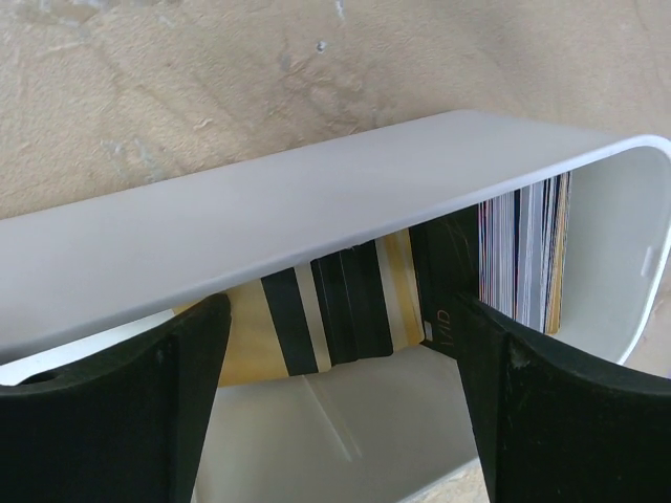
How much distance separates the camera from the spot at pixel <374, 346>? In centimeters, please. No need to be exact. 18 cm
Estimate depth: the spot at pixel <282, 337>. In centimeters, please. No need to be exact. 16 cm
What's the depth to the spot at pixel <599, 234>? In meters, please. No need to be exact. 0.15 m
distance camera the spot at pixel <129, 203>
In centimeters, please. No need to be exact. 12 cm
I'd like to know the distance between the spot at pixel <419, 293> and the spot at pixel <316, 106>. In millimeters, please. 84 mm
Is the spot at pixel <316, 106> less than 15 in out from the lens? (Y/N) Y
